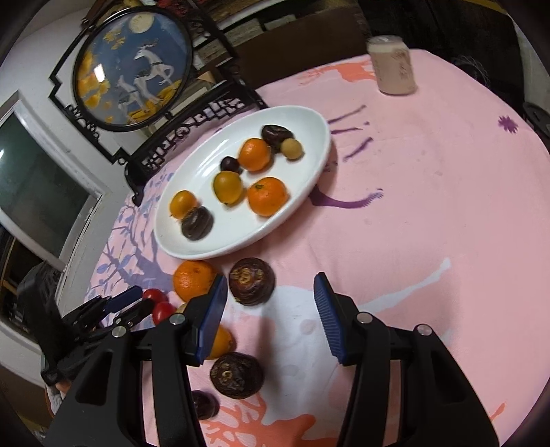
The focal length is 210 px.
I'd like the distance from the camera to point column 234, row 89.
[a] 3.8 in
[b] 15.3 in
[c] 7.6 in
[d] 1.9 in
b

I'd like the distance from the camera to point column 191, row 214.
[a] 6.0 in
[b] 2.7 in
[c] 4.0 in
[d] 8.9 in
d

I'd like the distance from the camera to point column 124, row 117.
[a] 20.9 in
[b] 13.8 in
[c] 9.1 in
b

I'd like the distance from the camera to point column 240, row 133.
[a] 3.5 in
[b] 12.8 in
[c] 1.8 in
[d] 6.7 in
b

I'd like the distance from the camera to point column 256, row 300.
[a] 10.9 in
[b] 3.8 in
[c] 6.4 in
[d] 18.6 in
c

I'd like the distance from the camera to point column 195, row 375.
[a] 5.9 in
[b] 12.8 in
a

